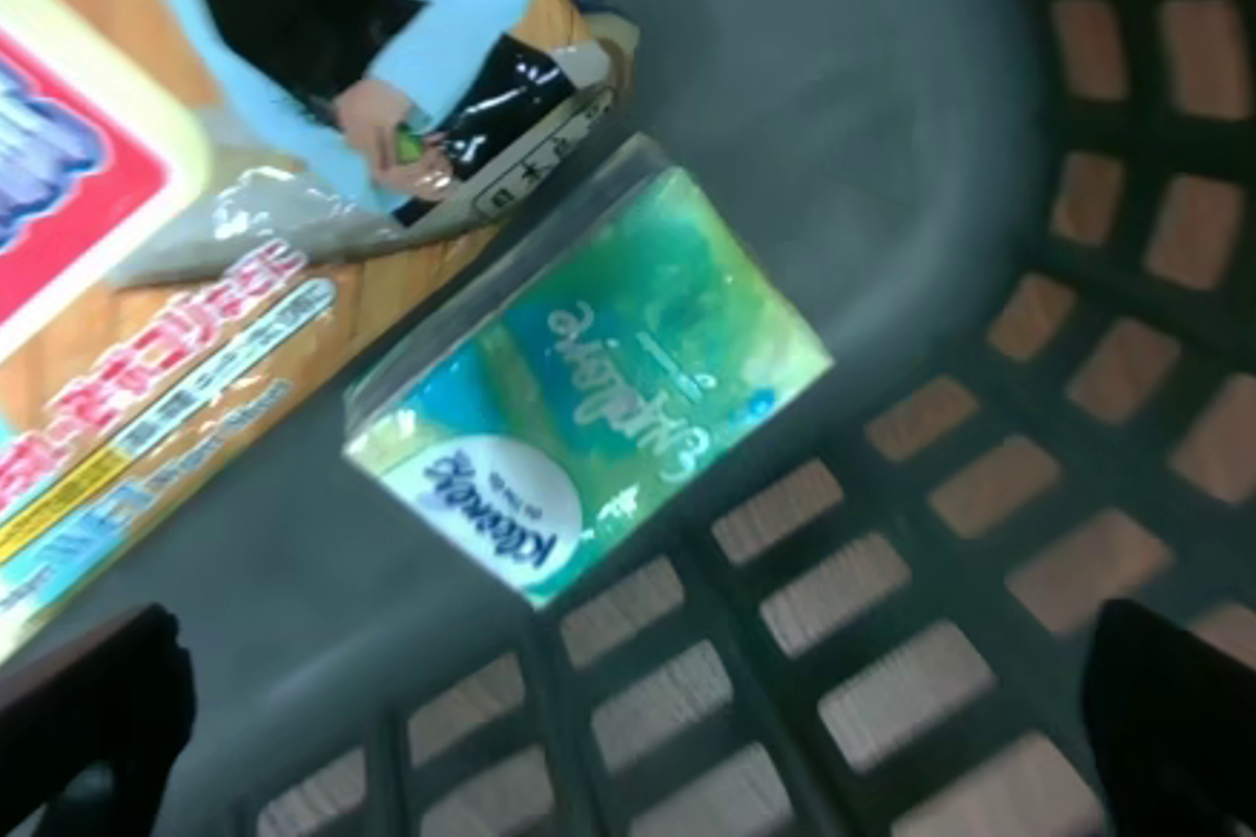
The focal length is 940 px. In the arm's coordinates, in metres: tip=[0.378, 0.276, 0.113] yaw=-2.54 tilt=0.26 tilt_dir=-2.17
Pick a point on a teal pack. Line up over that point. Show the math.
Teal pack: at (646, 351)
Spot straight below the gripper: (537, 389)
Gap right in the image ≈ 0.019 m
Gap up in the image ≈ 0.005 m
Image right, in the arm's axes = (cos(yaw), sin(yaw)) = (cos(-2.54), sin(-2.54)) = (-0.824, -0.566)
Image up, in the arm's axes = (-sin(yaw), cos(yaw)) = (0.566, -0.824)
Move = gap right · image right + gap up · image up = 0.019 · (-0.824, -0.566) + 0.005 · (0.566, -0.824) = (-0.013, -0.015) m
Target = tip + move = (0.378, 0.276) + (-0.013, -0.015) = (0.365, 0.261) m
Distance to move = √((-0.013)² + (-0.015)²) = 0.01985 m
Lined up to begin with (within 0.02 m)? 0.01985 < 0.02, so yes
